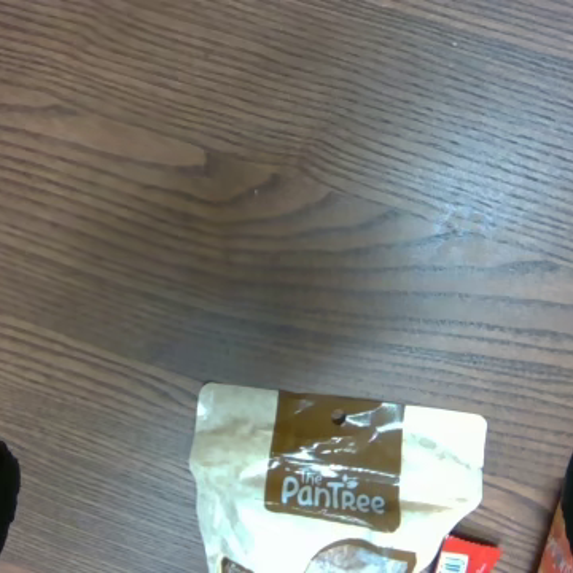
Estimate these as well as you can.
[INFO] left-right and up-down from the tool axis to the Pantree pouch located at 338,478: 3.0 centimetres to the right; 13.7 centimetres down.
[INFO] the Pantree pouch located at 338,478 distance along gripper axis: 12.9 centimetres.
